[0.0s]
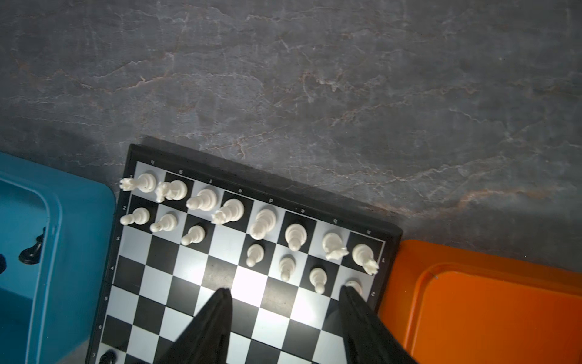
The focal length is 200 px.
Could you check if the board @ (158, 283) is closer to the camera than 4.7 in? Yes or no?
no

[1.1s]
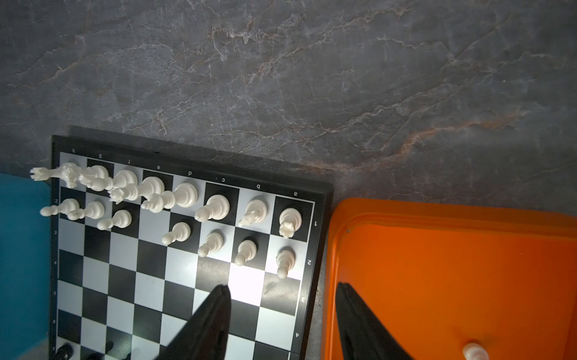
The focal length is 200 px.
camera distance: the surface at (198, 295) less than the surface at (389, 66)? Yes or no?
no

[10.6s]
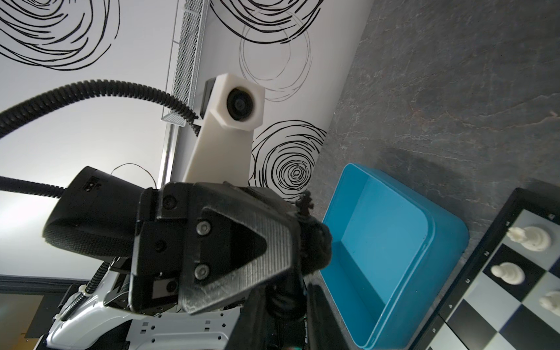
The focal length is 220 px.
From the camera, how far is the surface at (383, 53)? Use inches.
17.0 in

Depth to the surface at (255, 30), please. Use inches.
21.3 in

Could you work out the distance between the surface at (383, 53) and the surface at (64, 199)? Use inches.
20.1 in

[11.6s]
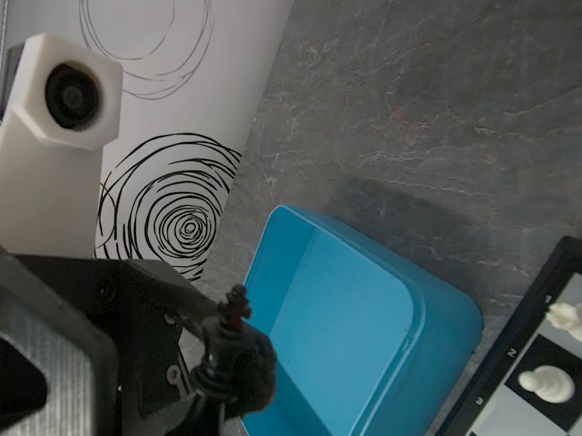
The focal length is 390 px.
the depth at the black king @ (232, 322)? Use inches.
3.4 in

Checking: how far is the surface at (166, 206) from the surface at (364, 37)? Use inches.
14.7 in

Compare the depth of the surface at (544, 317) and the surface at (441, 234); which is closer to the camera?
the surface at (544, 317)

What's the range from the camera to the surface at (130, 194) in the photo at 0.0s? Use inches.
8.3 in

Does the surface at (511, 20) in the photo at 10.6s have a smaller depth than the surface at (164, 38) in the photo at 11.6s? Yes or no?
yes

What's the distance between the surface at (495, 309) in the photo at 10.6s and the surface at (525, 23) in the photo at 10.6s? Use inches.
10.6 in

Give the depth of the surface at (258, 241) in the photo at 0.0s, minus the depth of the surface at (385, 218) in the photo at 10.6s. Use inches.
-5.7 in

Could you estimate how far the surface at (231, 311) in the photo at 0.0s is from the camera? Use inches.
3.7 in

